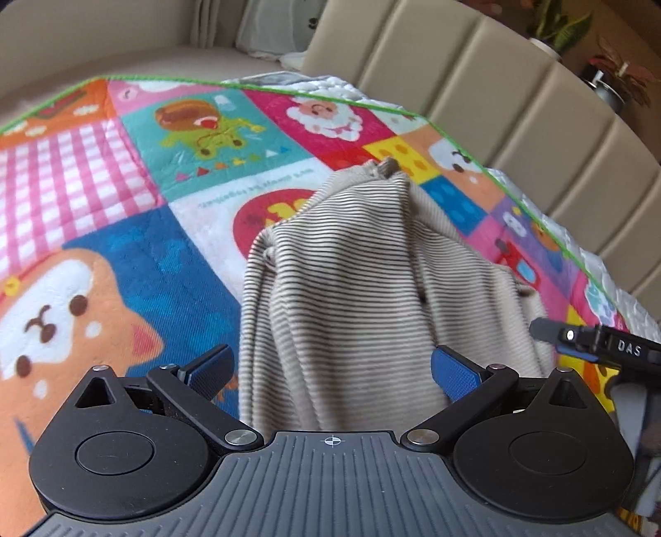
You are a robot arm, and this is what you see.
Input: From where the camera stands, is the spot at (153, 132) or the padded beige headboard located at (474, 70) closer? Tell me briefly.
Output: The spot at (153, 132) is closest.
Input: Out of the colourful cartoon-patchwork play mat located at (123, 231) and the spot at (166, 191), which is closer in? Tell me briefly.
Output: Closer: the colourful cartoon-patchwork play mat located at (123, 231)
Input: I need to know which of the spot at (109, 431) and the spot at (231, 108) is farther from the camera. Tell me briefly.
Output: The spot at (231, 108), I'd say.
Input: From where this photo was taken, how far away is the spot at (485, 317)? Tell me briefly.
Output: Maybe 10.1 in.
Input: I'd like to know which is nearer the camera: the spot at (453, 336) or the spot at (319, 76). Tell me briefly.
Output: The spot at (453, 336), it seems.
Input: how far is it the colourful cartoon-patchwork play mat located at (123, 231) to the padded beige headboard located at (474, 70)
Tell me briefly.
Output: Best guess: 27.7 in.
